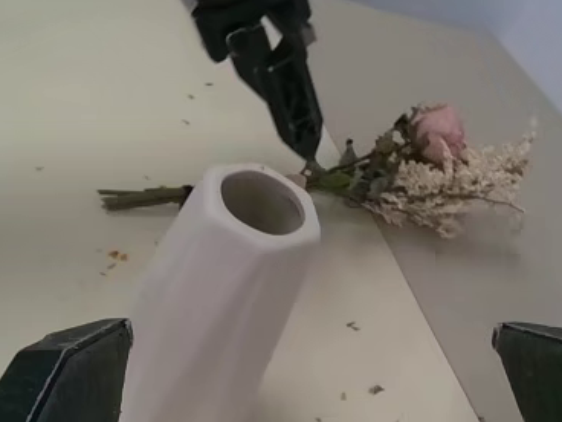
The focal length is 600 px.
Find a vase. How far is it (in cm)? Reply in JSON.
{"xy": [220, 285], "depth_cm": 20.0}
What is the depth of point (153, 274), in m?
0.219
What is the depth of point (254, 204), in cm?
20.8
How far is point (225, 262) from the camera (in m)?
0.196
